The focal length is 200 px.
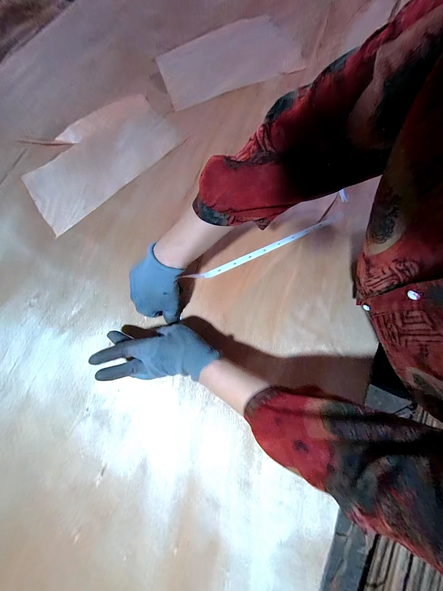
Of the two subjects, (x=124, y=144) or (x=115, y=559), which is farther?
(x=124, y=144)

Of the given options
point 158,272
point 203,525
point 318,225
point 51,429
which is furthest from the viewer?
point 318,225

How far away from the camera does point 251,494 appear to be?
30.6 cm

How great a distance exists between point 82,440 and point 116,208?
0.425 metres

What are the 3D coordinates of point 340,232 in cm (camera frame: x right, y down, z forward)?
(24.6, -12.9, 41.2)

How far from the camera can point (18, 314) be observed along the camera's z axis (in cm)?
37.3

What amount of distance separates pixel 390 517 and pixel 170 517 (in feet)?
0.966

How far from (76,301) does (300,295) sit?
0.417m

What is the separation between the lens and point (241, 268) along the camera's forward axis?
1.270 ft

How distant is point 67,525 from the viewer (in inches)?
11.69

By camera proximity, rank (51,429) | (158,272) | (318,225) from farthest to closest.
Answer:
1. (318,225)
2. (51,429)
3. (158,272)

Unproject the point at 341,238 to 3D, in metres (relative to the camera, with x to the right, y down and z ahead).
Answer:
(0.246, -0.117, 0.409)

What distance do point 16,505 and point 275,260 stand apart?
581 mm

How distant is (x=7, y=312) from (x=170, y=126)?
1.700 ft

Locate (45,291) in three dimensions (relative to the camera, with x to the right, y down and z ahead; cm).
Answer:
(-33.1, -0.9, 38.1)

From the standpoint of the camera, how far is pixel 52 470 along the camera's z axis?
318 mm

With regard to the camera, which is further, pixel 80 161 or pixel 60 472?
pixel 80 161

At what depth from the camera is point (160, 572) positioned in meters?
0.282

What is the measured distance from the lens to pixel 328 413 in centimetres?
20.9

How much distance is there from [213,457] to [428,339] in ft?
1.058

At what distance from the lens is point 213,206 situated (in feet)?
0.783

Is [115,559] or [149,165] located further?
[149,165]

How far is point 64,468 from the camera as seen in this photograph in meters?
0.316
